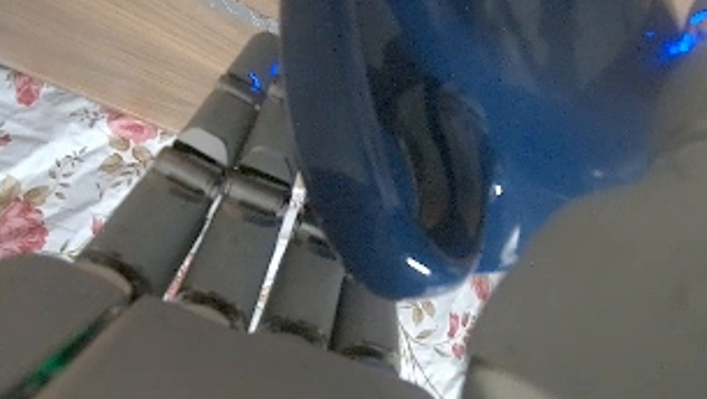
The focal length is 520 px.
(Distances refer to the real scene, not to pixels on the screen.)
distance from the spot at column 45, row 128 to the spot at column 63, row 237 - 10.8 centimeters
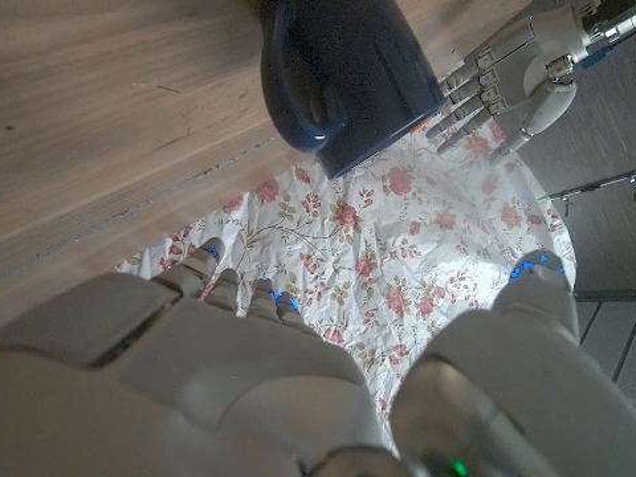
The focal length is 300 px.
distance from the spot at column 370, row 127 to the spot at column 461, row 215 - 85.3 centimeters
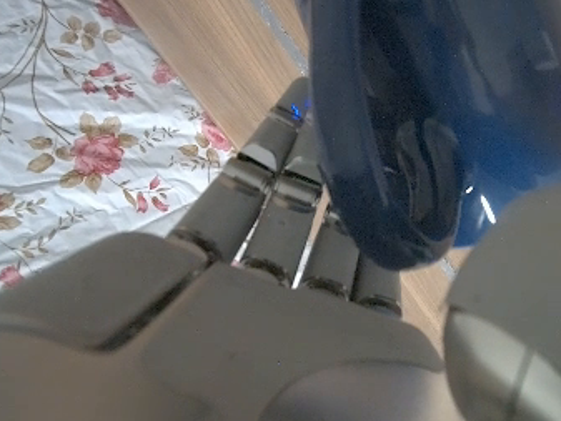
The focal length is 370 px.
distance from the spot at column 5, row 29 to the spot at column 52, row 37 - 4.4 centimeters
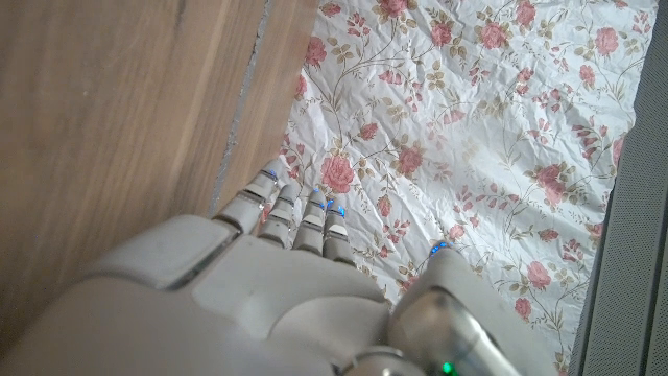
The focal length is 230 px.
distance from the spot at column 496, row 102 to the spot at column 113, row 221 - 69.7 centimeters
